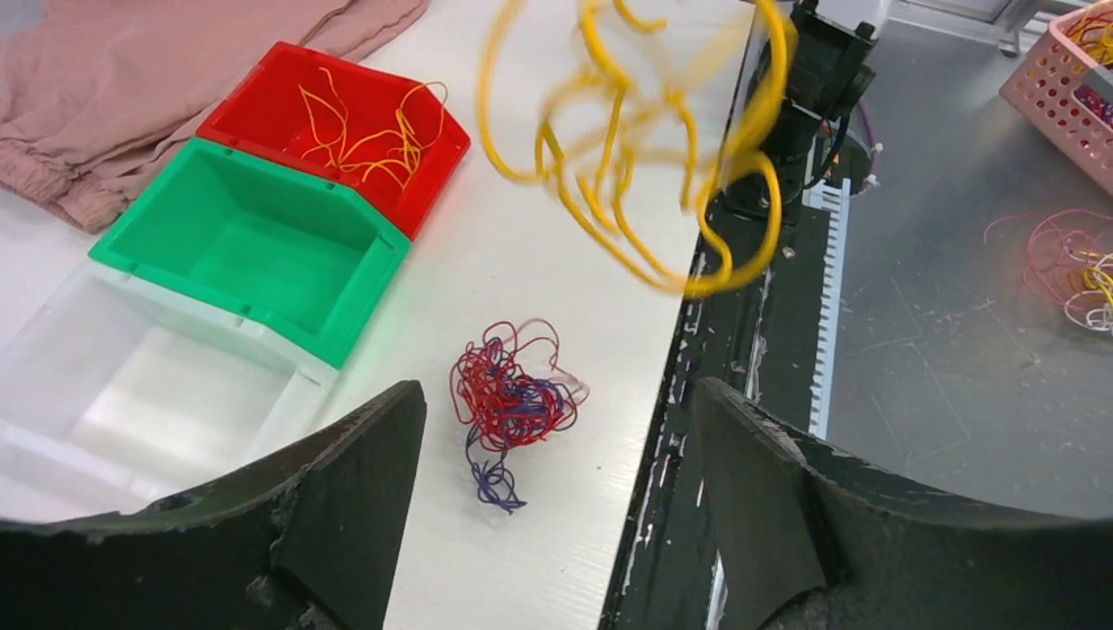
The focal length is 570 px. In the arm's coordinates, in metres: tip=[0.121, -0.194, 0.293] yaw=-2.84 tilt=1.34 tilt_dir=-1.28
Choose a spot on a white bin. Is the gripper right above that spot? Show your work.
White bin: at (156, 390)
Where the gripper would land: (548, 519)
Gap right in the picture ≈ -0.297 m
Gap up in the picture ≈ 0.092 m
Picture right, in the arm's axes = (cos(yaw), sin(yaw)) = (cos(-2.84), sin(-2.84)) = (-0.955, -0.297)
Picture up, in the arm's axes = (-sin(yaw), cos(yaw)) = (0.297, -0.955)
Move = gap right · picture right + gap up · picture up = -0.297 · (-0.955, -0.297) + 0.092 · (0.297, -0.955) = (0.311, 0.000) m
New position = tip + move = (0.121, -0.194) + (0.311, 0.000) = (0.432, -0.194) m
Distance to move = √(0.311² + 0.000²) = 0.311 m
Lined up (within 0.02 m)? 0.311 ≥ 0.02, so no
